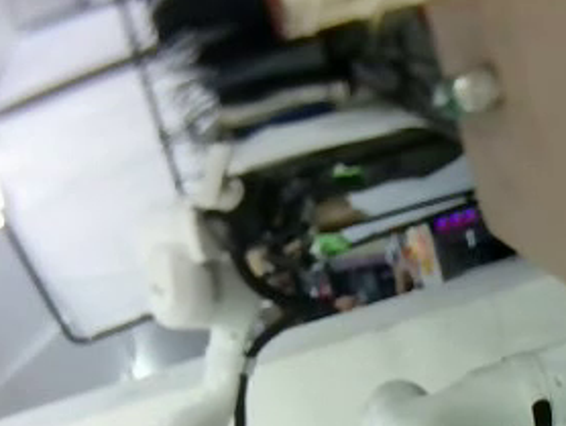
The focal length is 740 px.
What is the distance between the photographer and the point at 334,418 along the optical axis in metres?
1.63

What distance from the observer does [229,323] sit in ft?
3.11

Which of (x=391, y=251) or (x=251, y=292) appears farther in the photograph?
(x=391, y=251)

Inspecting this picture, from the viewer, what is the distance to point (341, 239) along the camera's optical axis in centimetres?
172.4

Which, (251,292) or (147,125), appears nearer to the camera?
(251,292)

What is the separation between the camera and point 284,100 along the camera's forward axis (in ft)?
5.55

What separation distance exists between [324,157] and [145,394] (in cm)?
68.1

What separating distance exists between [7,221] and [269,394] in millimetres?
1023

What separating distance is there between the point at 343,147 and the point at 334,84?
159mm

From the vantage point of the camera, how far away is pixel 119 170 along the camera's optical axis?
2.12m

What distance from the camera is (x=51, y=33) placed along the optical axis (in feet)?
7.11

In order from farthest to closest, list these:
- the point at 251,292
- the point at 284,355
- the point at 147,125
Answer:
the point at 147,125, the point at 284,355, the point at 251,292

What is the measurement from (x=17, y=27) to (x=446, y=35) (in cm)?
188.1

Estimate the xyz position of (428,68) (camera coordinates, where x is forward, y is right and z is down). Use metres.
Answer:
(1.480, 0.284, -0.294)

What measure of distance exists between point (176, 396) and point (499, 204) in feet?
3.27

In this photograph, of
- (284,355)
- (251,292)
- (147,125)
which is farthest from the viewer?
(147,125)

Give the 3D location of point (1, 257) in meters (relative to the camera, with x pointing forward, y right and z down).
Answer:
(2.211, -0.869, 0.114)

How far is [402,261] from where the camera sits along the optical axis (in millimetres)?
2128

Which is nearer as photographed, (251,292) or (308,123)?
(251,292)

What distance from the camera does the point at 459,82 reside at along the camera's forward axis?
78.9 cm

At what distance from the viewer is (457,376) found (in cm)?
159.8

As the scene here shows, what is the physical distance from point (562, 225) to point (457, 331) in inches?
36.86

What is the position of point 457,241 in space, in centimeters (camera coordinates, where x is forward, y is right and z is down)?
(214.5, 50.3, 7.9)
